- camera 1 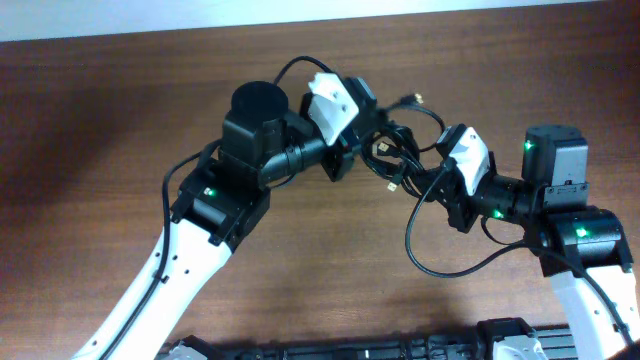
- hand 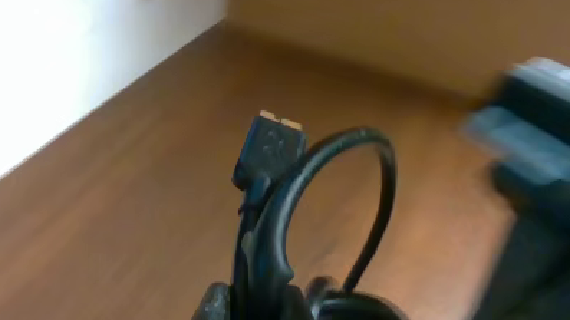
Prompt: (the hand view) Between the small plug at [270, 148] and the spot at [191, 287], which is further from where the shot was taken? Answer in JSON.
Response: {"value": "spot at [191, 287]"}

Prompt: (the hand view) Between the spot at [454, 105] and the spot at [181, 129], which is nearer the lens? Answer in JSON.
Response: {"value": "spot at [181, 129]"}

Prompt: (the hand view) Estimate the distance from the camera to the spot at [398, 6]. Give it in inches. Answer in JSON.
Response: {"value_in": 31.8}

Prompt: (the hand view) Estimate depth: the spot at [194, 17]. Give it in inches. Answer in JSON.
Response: {"value_in": 34.6}

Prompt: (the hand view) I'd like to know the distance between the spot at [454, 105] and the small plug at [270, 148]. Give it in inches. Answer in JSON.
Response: {"value_in": 30.1}

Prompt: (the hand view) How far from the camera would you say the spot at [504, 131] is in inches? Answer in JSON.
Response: {"value_in": 5.5}

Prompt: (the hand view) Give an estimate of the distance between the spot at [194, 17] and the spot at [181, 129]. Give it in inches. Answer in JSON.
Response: {"value_in": 11.3}

